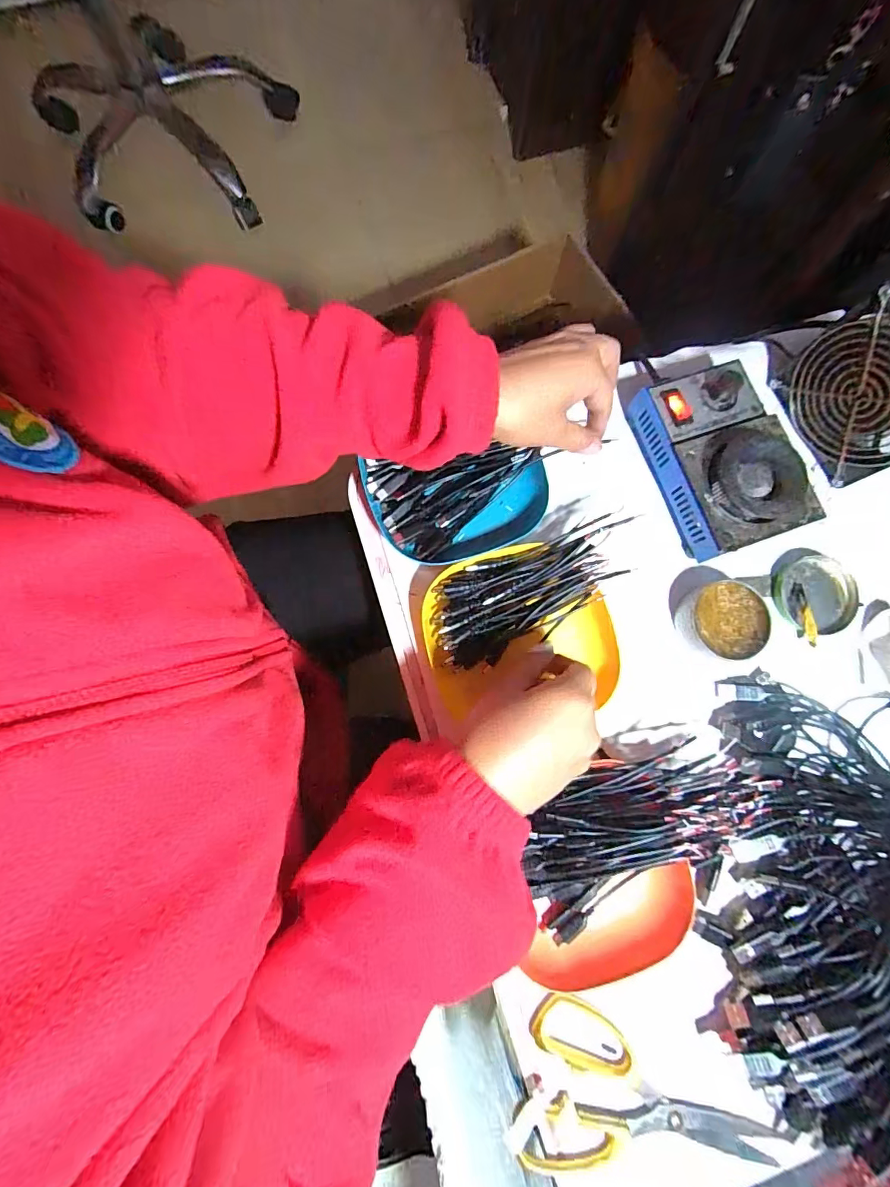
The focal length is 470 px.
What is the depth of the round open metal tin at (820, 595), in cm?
39.5
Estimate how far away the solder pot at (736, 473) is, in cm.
38.3
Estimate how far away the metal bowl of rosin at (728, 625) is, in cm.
38.3
